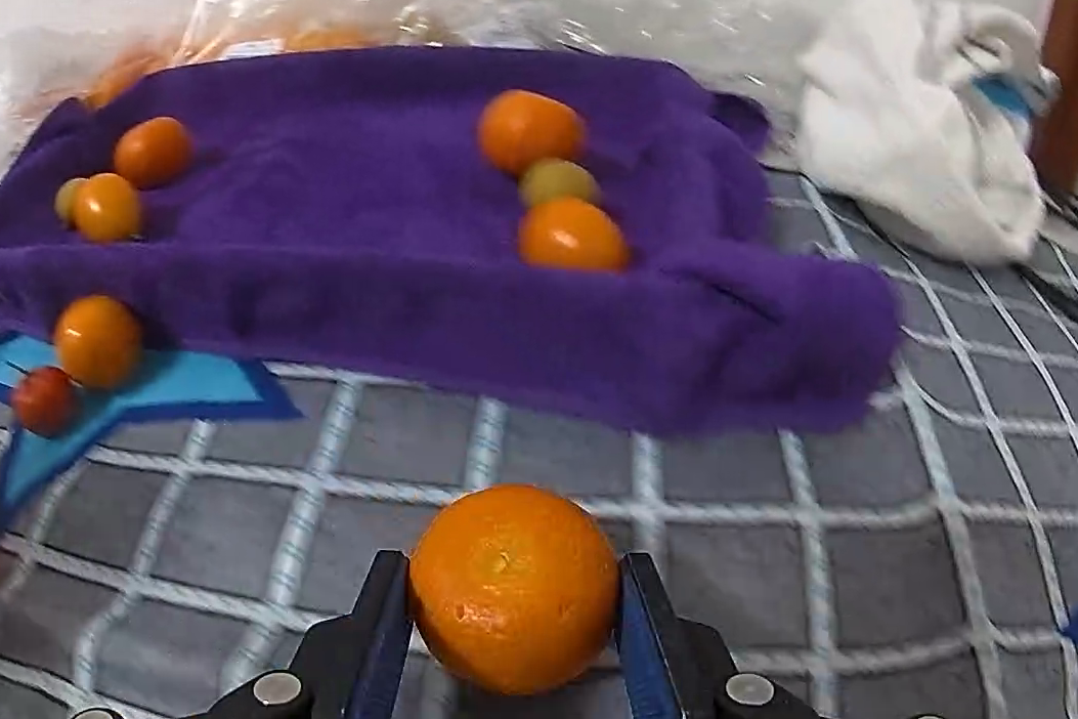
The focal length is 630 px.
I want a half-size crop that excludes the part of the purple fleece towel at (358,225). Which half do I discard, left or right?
left

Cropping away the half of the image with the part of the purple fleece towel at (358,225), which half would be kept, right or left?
right

